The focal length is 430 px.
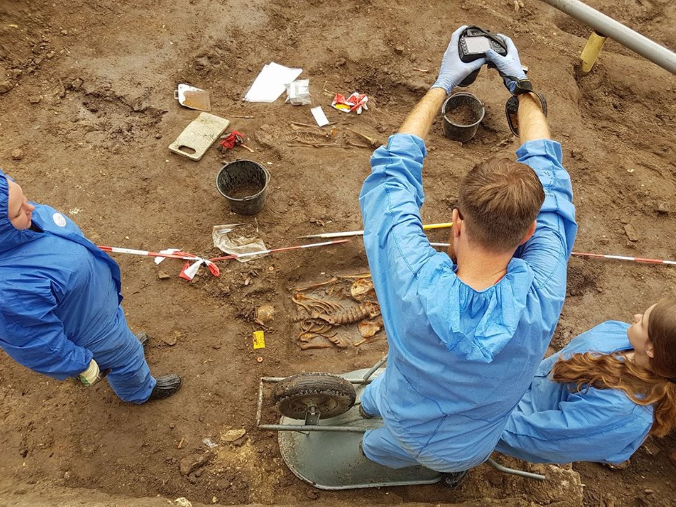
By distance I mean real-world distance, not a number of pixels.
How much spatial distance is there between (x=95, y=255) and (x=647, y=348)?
3569 mm

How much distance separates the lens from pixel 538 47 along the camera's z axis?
23.7ft

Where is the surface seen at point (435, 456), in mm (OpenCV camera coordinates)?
(588, 1220, 2606)

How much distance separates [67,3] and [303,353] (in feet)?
21.8

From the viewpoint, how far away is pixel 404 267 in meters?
2.04

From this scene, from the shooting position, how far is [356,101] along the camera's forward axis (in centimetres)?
650

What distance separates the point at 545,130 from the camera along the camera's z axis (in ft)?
9.42

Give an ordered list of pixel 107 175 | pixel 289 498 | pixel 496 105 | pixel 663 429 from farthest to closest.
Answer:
pixel 496 105 → pixel 107 175 → pixel 289 498 → pixel 663 429

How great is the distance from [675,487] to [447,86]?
3.97 meters

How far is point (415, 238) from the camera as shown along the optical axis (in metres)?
2.13

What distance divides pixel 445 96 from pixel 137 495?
395 cm

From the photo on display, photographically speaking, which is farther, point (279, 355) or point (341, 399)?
point (279, 355)

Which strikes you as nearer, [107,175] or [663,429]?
[663,429]

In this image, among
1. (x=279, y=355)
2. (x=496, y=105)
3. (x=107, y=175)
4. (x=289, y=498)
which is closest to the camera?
(x=289, y=498)

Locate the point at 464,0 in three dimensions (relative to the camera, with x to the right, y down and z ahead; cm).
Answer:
(228, -455, 779)

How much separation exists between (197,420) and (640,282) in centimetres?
516

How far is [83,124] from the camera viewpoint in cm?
592

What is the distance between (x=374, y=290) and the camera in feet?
16.6

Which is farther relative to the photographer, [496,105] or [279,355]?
[496,105]

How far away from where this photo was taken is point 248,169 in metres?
5.27

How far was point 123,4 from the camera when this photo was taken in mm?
7073

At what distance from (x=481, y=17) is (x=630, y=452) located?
24.0 ft

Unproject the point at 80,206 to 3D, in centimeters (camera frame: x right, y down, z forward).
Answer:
(-311, -57, 523)
